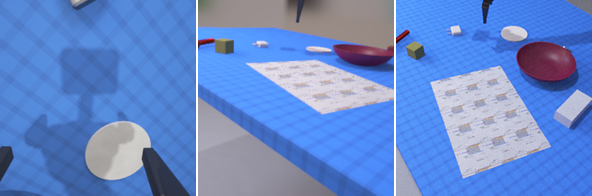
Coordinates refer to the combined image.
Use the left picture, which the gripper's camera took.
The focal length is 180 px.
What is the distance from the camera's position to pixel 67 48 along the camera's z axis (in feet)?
0.60

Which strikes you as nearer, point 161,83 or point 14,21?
point 14,21

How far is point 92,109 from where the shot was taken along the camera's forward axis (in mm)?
212

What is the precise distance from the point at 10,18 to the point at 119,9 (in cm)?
10.5

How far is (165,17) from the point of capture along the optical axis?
19.2 centimetres

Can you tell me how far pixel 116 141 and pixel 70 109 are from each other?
76 mm

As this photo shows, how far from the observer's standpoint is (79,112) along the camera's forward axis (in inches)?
8.24

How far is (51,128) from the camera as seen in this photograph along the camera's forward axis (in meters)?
0.21

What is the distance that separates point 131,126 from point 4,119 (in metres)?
0.15

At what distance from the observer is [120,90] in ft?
0.69

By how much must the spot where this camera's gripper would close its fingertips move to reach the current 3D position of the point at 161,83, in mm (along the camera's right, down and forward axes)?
(90, -51, 113)

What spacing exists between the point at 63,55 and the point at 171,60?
0.13 m

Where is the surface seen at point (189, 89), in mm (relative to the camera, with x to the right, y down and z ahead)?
(118, -11, 231)

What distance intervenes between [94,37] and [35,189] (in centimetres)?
20.7

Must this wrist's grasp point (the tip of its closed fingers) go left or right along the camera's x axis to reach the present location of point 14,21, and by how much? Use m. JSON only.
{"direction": "left", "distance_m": 0.065}

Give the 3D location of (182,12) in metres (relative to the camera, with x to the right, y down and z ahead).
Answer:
(0.092, -0.093, 0.195)

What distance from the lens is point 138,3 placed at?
7.15 inches

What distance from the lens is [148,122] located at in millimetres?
236

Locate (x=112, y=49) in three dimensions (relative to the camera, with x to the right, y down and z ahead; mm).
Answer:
(15, -52, 192)

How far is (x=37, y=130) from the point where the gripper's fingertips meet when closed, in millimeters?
115

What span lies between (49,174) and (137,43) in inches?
7.68

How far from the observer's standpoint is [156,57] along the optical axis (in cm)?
20.6
